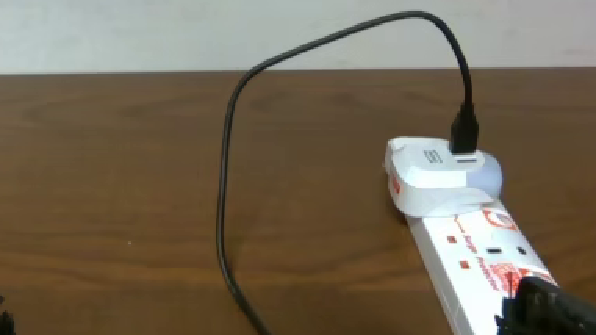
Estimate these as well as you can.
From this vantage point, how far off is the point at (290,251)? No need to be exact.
35 centimeters
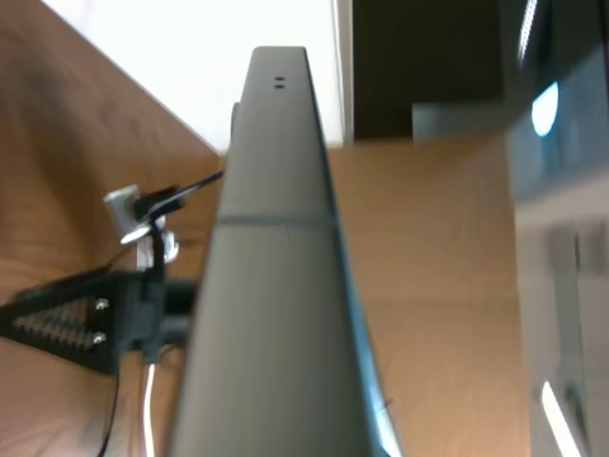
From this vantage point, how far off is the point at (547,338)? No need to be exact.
322 centimeters
